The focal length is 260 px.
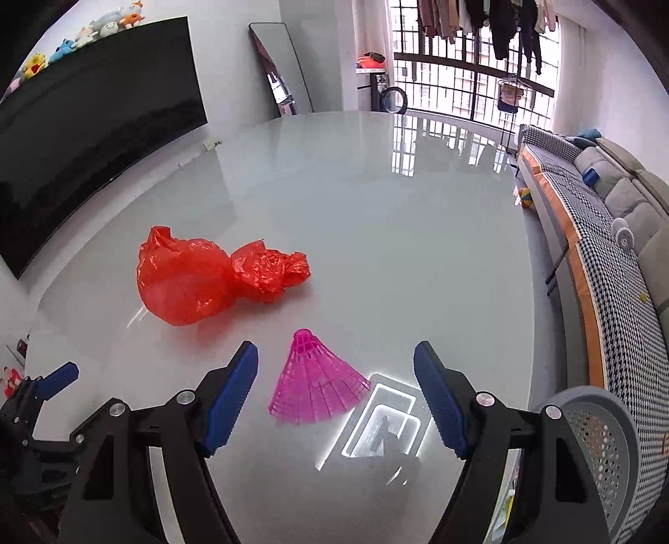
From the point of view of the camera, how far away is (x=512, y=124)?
2261mm

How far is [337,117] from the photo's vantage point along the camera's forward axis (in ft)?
2.429

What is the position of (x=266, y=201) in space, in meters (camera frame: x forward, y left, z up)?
(0.369, 0.105, 0.130)

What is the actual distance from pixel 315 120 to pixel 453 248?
71.6cm

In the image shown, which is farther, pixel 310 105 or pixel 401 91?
pixel 401 91

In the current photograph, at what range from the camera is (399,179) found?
38.8 cm

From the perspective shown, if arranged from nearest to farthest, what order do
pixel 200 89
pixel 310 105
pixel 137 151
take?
1. pixel 137 151
2. pixel 200 89
3. pixel 310 105

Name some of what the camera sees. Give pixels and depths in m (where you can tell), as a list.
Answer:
- table (376, 234): 0.296 m
- crumpled red bag (200, 280): 0.173 m
- perforated grey bin (602, 443)

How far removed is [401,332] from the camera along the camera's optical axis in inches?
8.23

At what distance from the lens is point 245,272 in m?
0.202

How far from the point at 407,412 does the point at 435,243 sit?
191 millimetres

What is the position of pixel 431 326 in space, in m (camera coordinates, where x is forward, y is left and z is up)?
(0.210, -0.083, -0.035)

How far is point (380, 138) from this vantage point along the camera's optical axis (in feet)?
1.799

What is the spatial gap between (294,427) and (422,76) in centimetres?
394.9

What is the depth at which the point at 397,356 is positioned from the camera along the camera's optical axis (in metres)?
0.195

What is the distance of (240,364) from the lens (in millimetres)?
94

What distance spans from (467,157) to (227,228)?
507 mm
